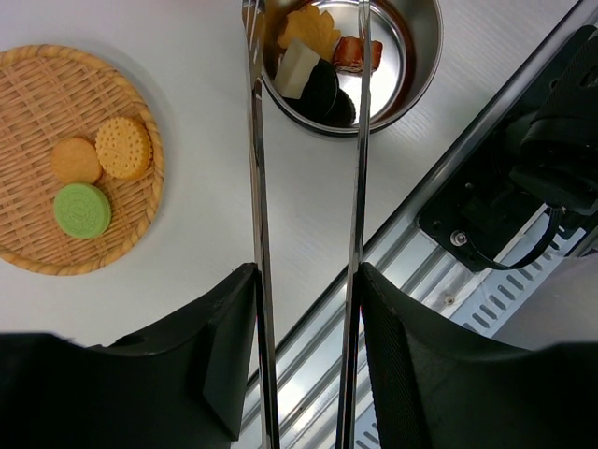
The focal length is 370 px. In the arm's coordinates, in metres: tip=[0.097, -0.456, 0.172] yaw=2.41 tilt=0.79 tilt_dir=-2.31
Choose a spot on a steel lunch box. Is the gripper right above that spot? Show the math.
Steel lunch box: pixel (420, 56)
Where the gripper would land: (308, 233)
Offset right in the image: about 0.083 m
Offset up in the image: about 0.131 m
Image right, in the arm's axes = (cos(yaw), sin(yaw)) = (cos(2.41), sin(2.41)) = (-0.744, 0.668)
Image up, in the arm's axes = (-sin(yaw), cos(yaw)) = (-0.668, -0.744)
Move = offset right * image right + offset up * image up = 0.083 * (-0.744, 0.668) + 0.131 * (-0.668, -0.744) = (-0.149, -0.042) m
Target = tip + move = (0.097, -0.456) + (-0.149, -0.042) = (-0.052, -0.498) m
Distance to move = sqrt((-0.149)^2 + (-0.042)^2) = 0.155 m
Lined up (within 0.02 m)? 0.155 >= 0.02, so no
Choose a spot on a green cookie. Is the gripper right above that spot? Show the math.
Green cookie: pixel (82, 209)
Where the gripper would land: (308, 233)
Offset right in the image: about -0.177 m
Offset up in the image: about 0.023 m
Image right, in the arm's axes = (cos(yaw), sin(yaw)) = (cos(2.41), sin(2.41)) = (-0.744, 0.668)
Image up, in the arm's axes = (-sin(yaw), cos(yaw)) = (-0.668, -0.744)
Move = offset right * image right + offset up * image up = -0.177 * (-0.744, 0.668) + 0.023 * (-0.668, -0.744) = (0.116, -0.135) m
Target = tip + move = (0.097, -0.456) + (0.116, -0.135) = (0.213, -0.591) m
Distance to move = sqrt(0.116^2 + (-0.135)^2) = 0.178 m
Lined up (within 0.02 m)? 0.178 >= 0.02, so no
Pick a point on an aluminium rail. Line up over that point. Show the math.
Aluminium rail: pixel (439, 271)
Where the gripper would land: (308, 233)
Offset right in the image: about 0.109 m
Offset up in the image: about -0.033 m
Image right, in the arm's axes = (cos(yaw), sin(yaw)) = (cos(2.41), sin(2.41)) = (-0.744, 0.668)
Image up, in the arm's axes = (-sin(yaw), cos(yaw)) = (-0.668, -0.744)
Move = offset right * image right + offset up * image up = 0.109 * (-0.744, 0.668) + (-0.033) * (-0.668, -0.744) = (-0.059, 0.097) m
Target = tip + move = (0.097, -0.456) + (-0.059, 0.097) = (0.038, -0.359) m
Distance to move = sqrt((-0.059)^2 + 0.097^2) = 0.114 m
Lined up to begin with (within 0.02 m)? 0.114 >= 0.02, so no
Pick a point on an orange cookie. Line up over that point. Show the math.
Orange cookie: pixel (77, 159)
Where the gripper would land: (308, 233)
Offset right in the image: about -0.182 m
Offset up in the image: about 0.062 m
Image right, in the arm's axes = (cos(yaw), sin(yaw)) = (cos(2.41), sin(2.41)) = (-0.744, 0.668)
Image up, in the arm's axes = (-sin(yaw), cos(yaw)) = (-0.668, -0.744)
Move = offset right * image right + offset up * image up = -0.182 * (-0.744, 0.668) + 0.062 * (-0.668, -0.744) = (0.094, -0.168) m
Target = tip + move = (0.097, -0.456) + (0.094, -0.168) = (0.191, -0.624) m
Distance to move = sqrt(0.094^2 + (-0.168)^2) = 0.193 m
Lined up to begin with (within 0.02 m)? 0.193 >= 0.02, so no
